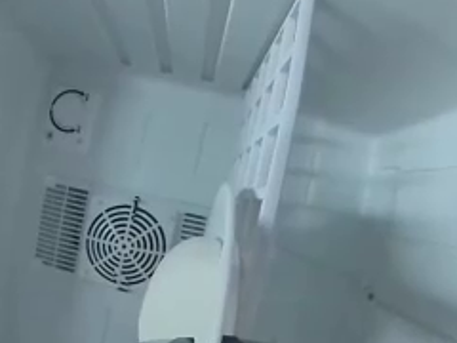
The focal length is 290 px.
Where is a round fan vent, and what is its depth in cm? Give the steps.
Position in the image: (124, 244)
Endpoints: (96, 272), (153, 215)
Size in pixels = sqrt((153 - 96)^2 + (272 - 215)^2) = 81 px
Physical size ≈ 8.2 cm
Depth = focal length * physical size / size in pixels = 290 * 8.2 / 81 = 29.4 cm
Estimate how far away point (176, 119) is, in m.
0.280
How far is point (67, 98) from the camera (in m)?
0.275
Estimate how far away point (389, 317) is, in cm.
22.5
